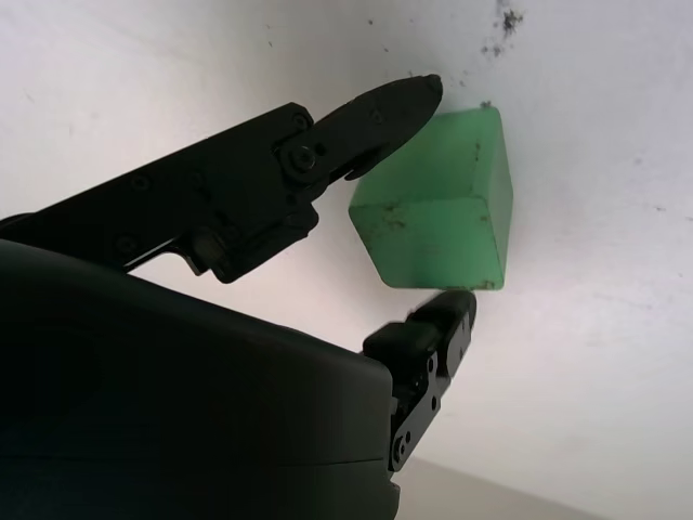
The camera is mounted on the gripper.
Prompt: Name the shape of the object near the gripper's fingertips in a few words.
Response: A cube with rounded edges

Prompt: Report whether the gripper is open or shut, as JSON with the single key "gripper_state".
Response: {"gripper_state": "open"}

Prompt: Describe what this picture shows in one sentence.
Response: A black robotic gripper reaches its two fingers around a scuffed green block on a pale, slightly marked surface.

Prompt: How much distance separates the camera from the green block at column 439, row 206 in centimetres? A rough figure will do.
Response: 14cm.

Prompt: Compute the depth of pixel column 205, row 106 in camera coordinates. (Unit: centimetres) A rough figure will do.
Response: Its depth is about 20cm.

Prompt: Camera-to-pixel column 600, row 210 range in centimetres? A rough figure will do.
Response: It's roughly 18cm from the lens.

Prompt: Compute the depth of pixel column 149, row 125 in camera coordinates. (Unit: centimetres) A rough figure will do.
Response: It's about 22cm away.

